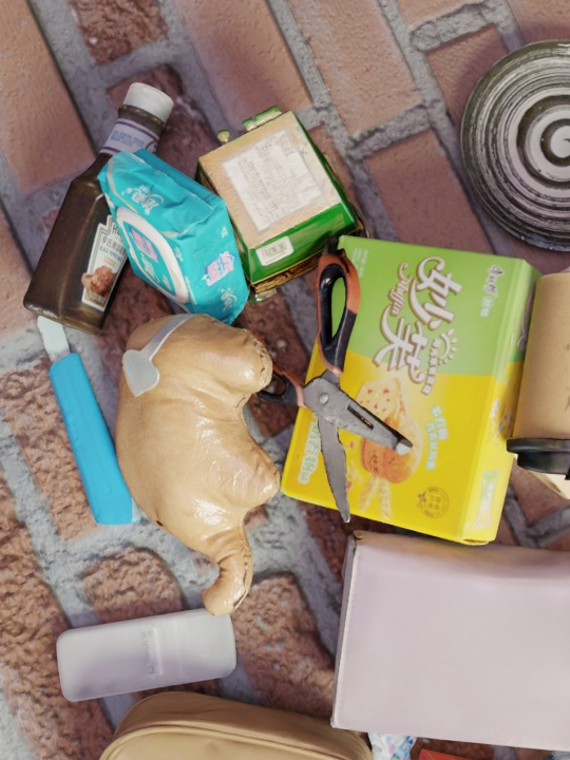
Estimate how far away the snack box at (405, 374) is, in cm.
73.4
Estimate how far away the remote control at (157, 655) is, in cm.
76.1
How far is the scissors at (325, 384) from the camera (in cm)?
71.6
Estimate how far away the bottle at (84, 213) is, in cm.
75.1
